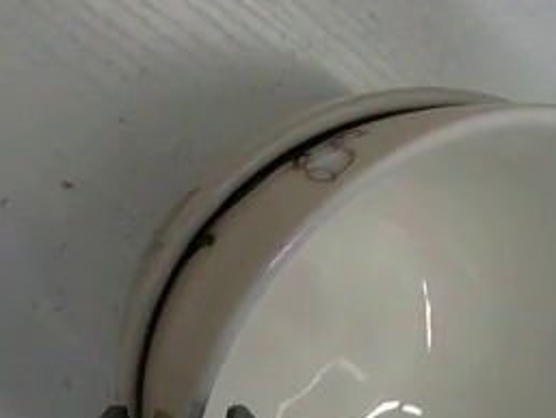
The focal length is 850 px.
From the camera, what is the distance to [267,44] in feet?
0.682

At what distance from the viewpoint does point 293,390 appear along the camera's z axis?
0.204 meters

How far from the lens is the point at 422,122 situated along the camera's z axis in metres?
0.141

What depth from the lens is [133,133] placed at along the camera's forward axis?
201 mm

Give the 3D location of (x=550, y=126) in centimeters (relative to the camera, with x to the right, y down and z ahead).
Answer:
(4.6, -1.4, 15.4)

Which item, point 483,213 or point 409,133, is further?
point 483,213

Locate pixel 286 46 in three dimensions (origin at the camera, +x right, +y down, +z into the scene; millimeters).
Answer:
(2, -38, 210)

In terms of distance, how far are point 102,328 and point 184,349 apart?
79 mm

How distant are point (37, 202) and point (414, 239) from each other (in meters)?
0.088

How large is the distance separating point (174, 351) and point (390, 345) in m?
0.082

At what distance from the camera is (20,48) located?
0.616ft

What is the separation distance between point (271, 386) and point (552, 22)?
119 millimetres

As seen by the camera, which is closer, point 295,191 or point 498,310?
point 295,191

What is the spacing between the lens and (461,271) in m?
0.202

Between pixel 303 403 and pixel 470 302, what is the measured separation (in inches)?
1.81

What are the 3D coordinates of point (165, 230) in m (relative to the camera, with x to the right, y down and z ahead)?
(-0.026, 0.005, 0.195)

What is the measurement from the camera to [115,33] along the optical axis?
0.194 m

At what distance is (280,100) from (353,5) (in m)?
0.028

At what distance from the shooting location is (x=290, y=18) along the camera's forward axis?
8.20 inches

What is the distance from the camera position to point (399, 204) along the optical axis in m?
0.198

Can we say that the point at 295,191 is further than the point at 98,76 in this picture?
No
